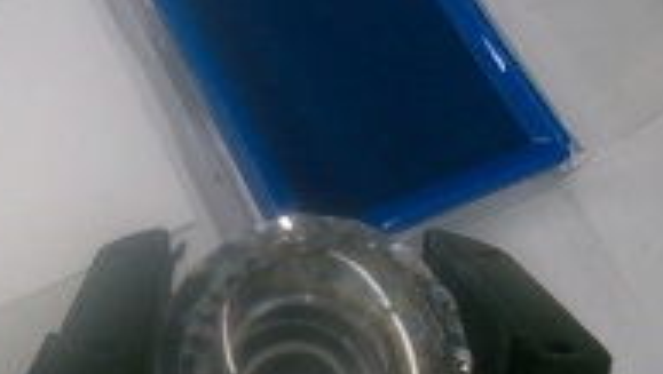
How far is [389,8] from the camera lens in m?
0.22

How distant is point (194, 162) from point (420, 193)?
0.06 m

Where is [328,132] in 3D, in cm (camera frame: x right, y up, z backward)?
(-0.2, 1.4, -19.4)

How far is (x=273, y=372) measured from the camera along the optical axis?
3.30 inches

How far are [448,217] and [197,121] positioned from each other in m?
0.07

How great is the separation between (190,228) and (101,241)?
0.90 inches

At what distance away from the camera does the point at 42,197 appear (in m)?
0.18

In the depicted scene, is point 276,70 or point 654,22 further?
point 654,22

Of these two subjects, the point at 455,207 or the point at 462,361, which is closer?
the point at 462,361

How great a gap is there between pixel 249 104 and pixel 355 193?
36 millimetres

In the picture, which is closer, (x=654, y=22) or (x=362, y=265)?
(x=362, y=265)

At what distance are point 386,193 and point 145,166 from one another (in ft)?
0.20

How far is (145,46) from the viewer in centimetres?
21.0

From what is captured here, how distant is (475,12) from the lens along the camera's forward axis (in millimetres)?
218

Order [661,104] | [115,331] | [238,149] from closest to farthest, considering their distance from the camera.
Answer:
[115,331] → [238,149] → [661,104]

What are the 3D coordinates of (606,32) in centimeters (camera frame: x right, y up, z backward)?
(8.3, 4.6, -24.8)

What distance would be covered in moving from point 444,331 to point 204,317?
27 mm

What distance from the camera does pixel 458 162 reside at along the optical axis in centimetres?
19.8

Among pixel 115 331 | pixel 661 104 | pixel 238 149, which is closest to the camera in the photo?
pixel 115 331

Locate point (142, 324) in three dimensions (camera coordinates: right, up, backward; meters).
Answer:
(-0.021, -0.015, -0.080)

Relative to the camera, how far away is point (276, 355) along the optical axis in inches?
3.32

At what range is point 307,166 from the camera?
0.19 m

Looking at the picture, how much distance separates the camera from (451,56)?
0.21 metres
